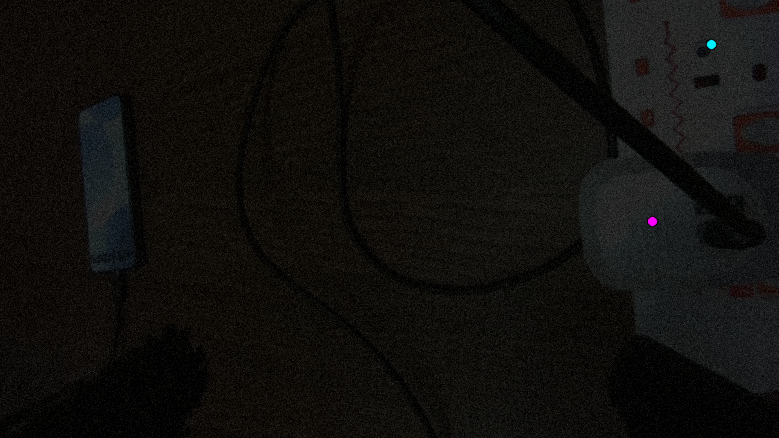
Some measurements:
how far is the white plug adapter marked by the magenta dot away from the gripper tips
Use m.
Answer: 0.101 m
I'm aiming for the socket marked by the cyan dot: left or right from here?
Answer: Right
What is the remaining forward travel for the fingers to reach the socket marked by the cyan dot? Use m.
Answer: 0.110 m
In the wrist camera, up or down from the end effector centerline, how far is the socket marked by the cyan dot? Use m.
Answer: Up by 0.057 m
